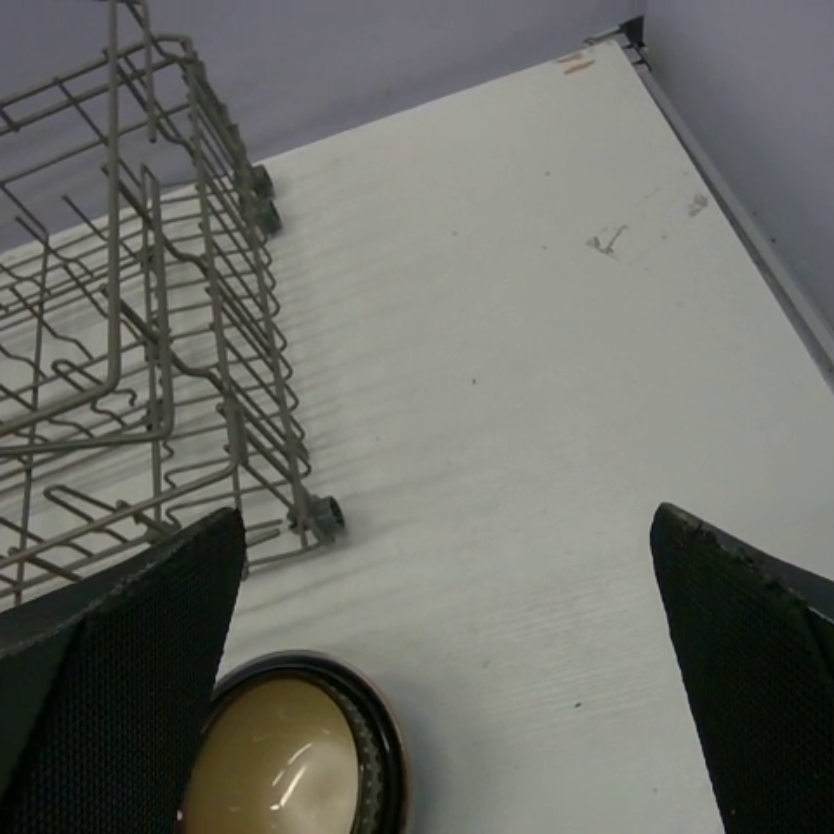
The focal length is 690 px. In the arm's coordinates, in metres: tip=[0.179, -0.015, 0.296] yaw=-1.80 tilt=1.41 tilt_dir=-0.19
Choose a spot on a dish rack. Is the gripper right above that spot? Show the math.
Dish rack: at (82, 400)
Spot straight below the gripper: (570, 706)
Gap right in the picture: about -0.154 m
Gap up in the picture: about 0.078 m
Picture right, in the arm's axes = (cos(yaw), sin(yaw)) = (cos(-1.80), sin(-1.80)) = (-0.227, -0.974)
Picture up, in the arm's axes = (-sin(yaw), cos(yaw)) = (0.974, -0.227)
Move = gap right * picture right + gap up * picture up = -0.154 * (-0.227, -0.974) + 0.078 * (0.974, -0.227) = (0.111, 0.132) m
Target = tip + move = (0.179, -0.015) + (0.111, 0.132) = (0.290, 0.117) m
Distance to move = sqrt(0.111^2 + 0.132^2) = 0.172 m
Lined up (within 0.02 m)? 0.172 >= 0.02, so no
